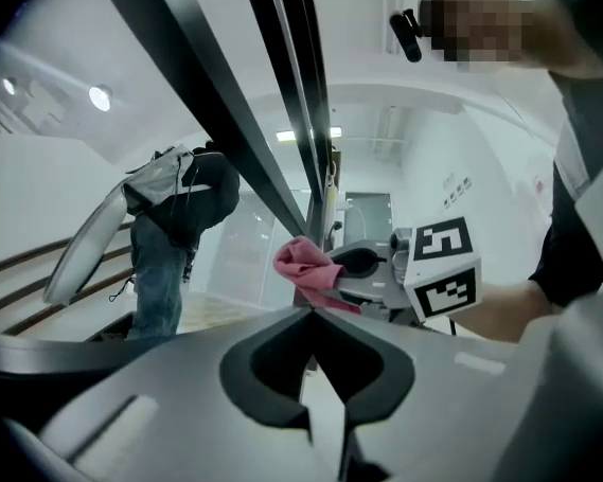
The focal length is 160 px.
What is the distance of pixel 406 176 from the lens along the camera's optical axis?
85.19 inches

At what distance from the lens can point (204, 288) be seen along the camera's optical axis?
2478 millimetres

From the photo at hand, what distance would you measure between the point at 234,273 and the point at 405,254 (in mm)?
2908

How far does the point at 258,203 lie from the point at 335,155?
2592 millimetres

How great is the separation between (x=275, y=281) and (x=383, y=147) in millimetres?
3096

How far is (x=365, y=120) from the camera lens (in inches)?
83.37

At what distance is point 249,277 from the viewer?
2.62 metres

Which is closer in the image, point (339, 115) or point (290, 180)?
point (339, 115)

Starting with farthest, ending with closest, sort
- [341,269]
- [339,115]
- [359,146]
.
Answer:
[359,146] → [339,115] → [341,269]

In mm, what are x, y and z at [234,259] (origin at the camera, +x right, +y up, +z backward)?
(-1219, -335, -2814)

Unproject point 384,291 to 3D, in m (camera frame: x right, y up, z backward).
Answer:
(0.088, -0.056, -0.156)

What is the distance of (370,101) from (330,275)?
1548 millimetres

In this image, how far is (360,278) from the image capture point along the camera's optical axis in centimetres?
17.8

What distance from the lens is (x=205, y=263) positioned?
2576 millimetres

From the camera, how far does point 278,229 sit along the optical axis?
9.265ft

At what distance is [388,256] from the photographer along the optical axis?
180 mm

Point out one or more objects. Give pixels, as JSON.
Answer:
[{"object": "ceiling lamp", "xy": [101, 99]}]

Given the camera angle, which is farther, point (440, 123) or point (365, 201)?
point (365, 201)
